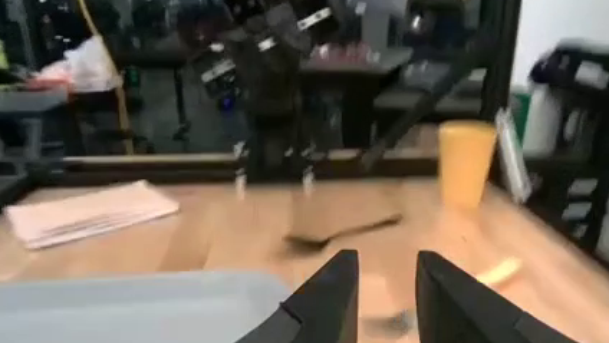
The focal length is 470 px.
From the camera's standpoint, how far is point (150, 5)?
285.9 centimetres

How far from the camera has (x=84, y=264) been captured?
48.6 cm

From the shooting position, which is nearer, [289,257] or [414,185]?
[289,257]

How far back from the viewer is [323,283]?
0.083 m

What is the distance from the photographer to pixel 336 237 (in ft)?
1.773

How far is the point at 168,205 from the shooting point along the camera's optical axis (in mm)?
617

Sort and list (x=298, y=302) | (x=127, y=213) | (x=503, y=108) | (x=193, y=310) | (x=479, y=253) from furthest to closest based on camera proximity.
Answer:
1. (x=503, y=108)
2. (x=127, y=213)
3. (x=479, y=253)
4. (x=193, y=310)
5. (x=298, y=302)

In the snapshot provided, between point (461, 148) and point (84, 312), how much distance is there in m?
0.458

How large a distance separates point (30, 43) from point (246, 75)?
2.365m

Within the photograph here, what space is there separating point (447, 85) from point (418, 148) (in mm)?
120

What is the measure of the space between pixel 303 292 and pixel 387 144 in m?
0.657

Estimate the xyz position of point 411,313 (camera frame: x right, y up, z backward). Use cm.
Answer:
(9.4, -12.5, -39.7)

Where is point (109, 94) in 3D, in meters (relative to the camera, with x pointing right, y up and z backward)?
(-0.823, 0.328, -2.061)

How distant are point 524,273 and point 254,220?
0.318m

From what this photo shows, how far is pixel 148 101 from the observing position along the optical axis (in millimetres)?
2935

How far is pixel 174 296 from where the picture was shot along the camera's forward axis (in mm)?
418

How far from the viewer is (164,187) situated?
2.286ft

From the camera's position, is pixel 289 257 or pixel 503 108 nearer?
pixel 289 257

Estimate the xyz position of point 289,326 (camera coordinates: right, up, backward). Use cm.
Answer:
(-0.2, -2.2, -6.7)

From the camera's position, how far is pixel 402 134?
2.365 ft

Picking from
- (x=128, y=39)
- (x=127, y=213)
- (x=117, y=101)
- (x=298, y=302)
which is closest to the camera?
(x=298, y=302)

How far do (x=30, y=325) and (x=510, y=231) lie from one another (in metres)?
0.500

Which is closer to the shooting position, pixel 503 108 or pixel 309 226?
pixel 309 226
